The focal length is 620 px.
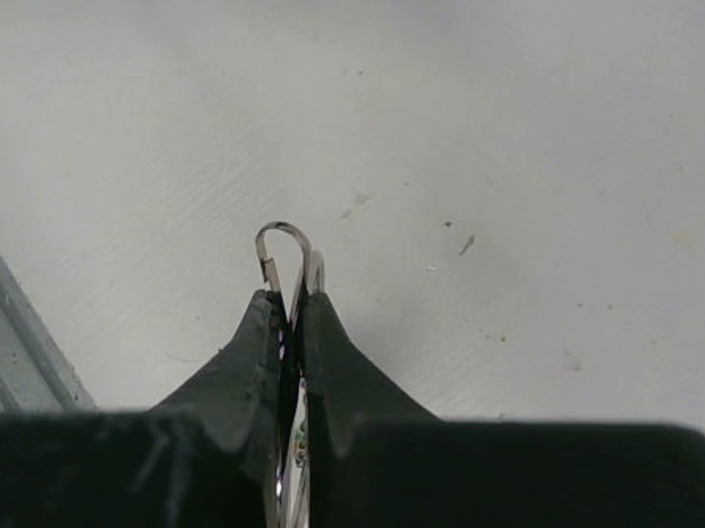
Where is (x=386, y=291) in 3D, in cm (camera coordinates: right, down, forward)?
(1.9, 1.6, 36.3)

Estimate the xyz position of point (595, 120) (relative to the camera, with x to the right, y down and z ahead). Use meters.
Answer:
(0.145, -0.086, 0.376)

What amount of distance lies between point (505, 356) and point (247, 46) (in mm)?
248

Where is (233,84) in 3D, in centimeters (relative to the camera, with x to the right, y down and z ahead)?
(-7.7, -11.5, 38.5)

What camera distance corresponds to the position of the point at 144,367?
35.9 centimetres

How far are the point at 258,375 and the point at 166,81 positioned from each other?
34.2 cm

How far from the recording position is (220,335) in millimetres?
361

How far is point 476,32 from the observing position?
38.6 centimetres

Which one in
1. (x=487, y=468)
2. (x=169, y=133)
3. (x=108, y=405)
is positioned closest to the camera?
(x=487, y=468)

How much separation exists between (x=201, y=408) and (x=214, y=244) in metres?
0.300

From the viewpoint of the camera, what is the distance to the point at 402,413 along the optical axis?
3.10 inches

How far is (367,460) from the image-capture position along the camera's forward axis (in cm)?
4.0

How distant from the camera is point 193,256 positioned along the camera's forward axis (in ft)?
1.209

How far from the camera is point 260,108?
382mm

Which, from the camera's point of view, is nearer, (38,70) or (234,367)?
(234,367)

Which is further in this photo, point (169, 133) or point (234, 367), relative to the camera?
point (169, 133)

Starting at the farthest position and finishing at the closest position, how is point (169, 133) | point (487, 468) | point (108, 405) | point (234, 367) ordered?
1. point (169, 133)
2. point (108, 405)
3. point (234, 367)
4. point (487, 468)

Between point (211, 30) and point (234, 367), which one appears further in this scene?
point (211, 30)

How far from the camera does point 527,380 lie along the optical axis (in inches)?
13.94

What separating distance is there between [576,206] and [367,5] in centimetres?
18.1

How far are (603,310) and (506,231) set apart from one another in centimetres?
6.8

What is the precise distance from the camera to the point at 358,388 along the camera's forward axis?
8.9cm

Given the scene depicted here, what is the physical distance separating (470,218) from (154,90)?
21.6cm
